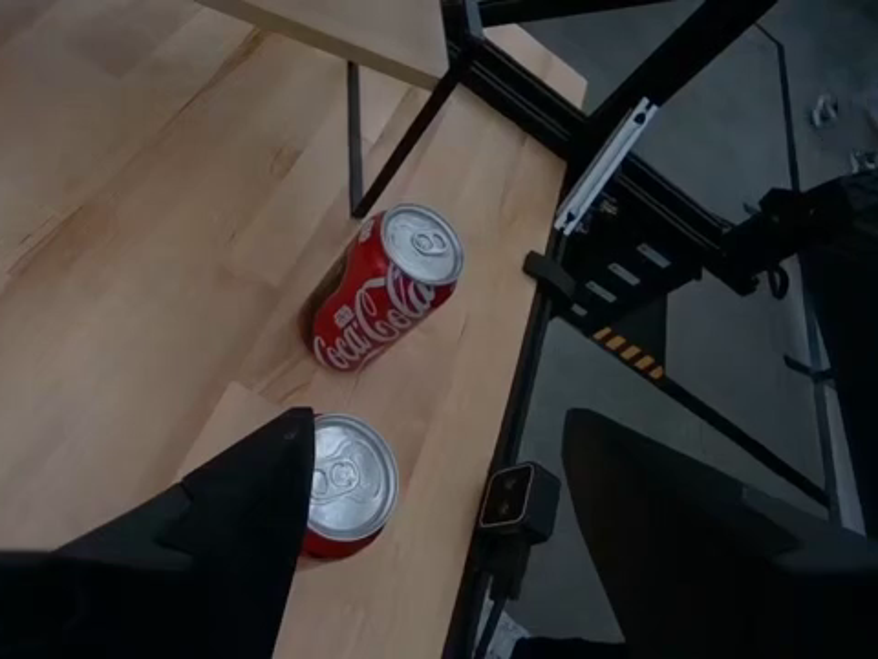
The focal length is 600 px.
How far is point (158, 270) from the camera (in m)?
0.39
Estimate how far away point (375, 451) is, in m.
0.27
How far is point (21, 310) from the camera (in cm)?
33.8
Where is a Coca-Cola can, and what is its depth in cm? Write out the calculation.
Position in the image: (390, 280)
Opposite edges: (348, 248), (411, 327)
Size in the image = sqrt((411 - 348)^2 + (327 - 248)^2) = 101 px
Physical size ≈ 5.8 cm
Distance = focal length * physical size / size in the image = 600 * 5.8 / 101 = 34.5 cm
